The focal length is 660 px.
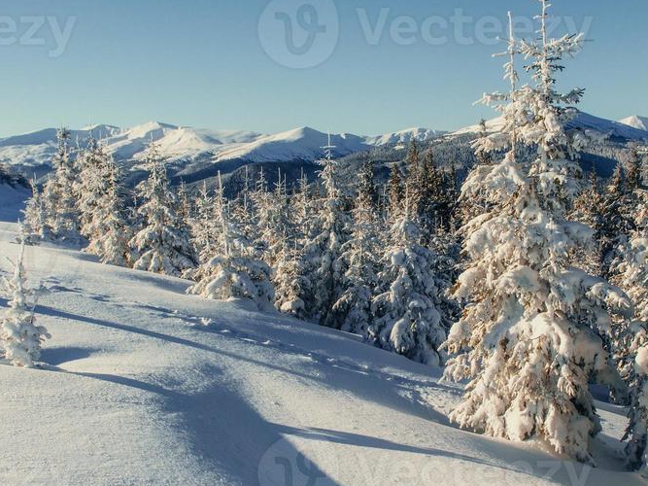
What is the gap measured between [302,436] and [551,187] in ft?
29.0

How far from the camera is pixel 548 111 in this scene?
16853 mm

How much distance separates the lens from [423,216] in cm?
5964

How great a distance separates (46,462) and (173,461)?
1.97 meters

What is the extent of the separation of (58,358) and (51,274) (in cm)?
1335

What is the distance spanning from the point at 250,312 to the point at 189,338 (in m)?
6.80

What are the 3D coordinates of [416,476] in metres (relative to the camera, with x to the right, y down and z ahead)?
(1.95, 4.85, 13.36)

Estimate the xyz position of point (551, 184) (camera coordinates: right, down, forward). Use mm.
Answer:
(5951, -1504, 16795)

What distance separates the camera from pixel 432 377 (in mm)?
23647

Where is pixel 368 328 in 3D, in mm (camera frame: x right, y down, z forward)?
(2715, 4946, 37839)

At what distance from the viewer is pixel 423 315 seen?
1413 inches

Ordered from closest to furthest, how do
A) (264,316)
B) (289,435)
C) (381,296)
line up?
1. (289,435)
2. (264,316)
3. (381,296)

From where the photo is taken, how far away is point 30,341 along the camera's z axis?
15796mm

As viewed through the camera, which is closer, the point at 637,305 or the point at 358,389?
the point at 358,389

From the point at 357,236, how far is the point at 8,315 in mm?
27637

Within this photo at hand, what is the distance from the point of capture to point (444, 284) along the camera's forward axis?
44216 millimetres

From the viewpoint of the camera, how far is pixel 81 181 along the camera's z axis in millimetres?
65194

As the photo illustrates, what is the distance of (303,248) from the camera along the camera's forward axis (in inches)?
1712

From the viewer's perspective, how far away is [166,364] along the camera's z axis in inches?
687

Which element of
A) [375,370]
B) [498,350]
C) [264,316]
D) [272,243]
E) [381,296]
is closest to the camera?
[498,350]

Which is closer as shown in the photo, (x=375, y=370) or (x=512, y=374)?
(x=512, y=374)

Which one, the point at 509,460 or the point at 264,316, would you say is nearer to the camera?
the point at 509,460

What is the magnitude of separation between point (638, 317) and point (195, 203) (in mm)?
64813
